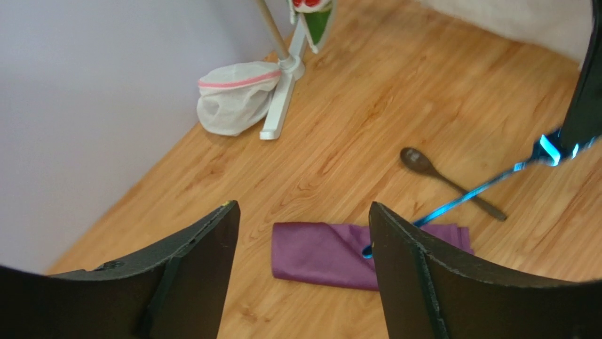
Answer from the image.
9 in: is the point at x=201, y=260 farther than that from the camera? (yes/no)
No
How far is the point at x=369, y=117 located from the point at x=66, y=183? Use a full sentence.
The distance separating the point at x=369, y=117 and the point at x=66, y=183 is roughly 23.4 in.
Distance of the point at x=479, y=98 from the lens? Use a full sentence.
The point at x=479, y=98 appears at a camera distance of 18.6 in.
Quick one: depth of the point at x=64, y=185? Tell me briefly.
The scene depth at the point at x=64, y=185 is 23.2 in.
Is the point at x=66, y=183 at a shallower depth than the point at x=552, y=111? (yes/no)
No
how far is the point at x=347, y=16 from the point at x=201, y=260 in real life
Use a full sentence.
A straight line from the point at x=201, y=260 to the point at x=347, y=16 would be 28.4 in long.
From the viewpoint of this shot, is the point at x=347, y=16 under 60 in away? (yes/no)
Yes
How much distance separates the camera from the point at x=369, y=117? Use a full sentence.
The range from the camera to the point at x=369, y=117 is 21.0 in.
